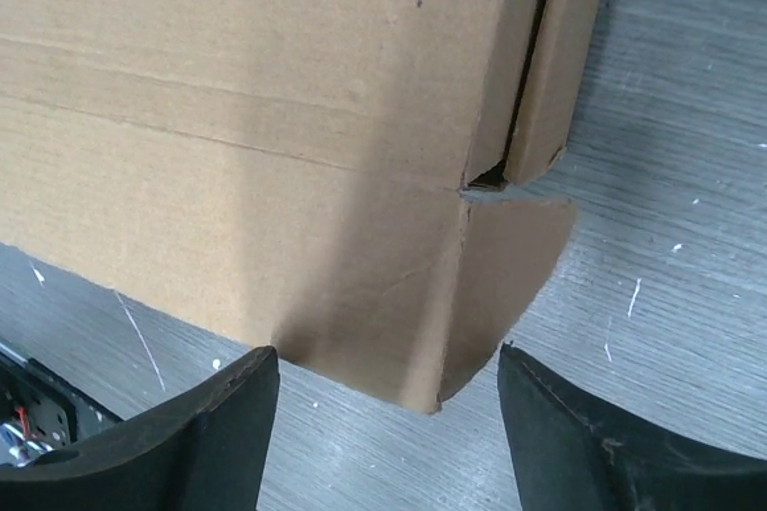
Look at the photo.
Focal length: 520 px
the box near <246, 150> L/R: left
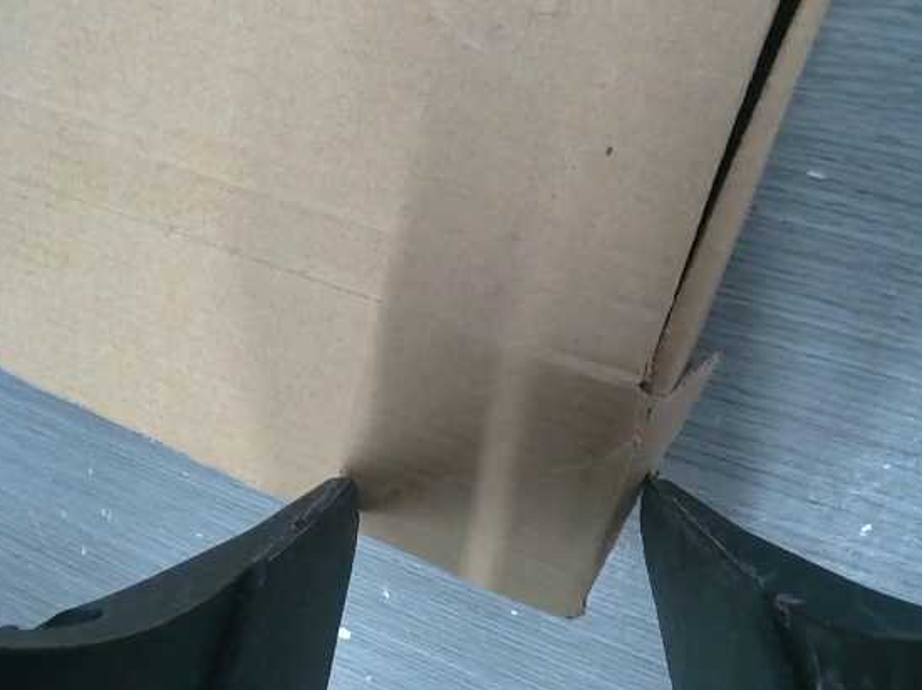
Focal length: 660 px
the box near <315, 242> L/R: left
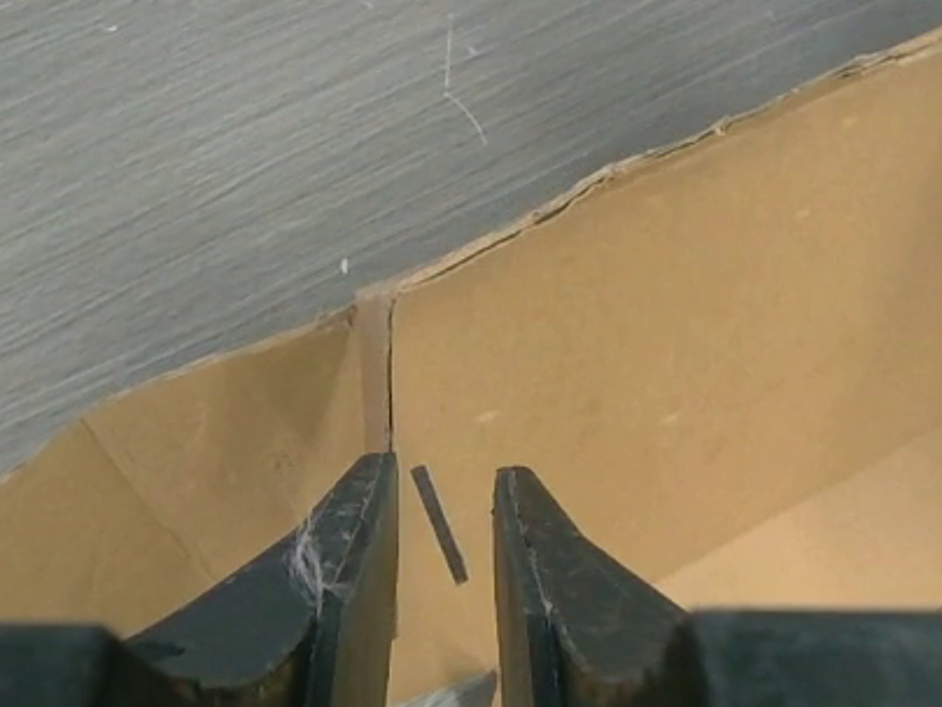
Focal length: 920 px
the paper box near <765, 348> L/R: right
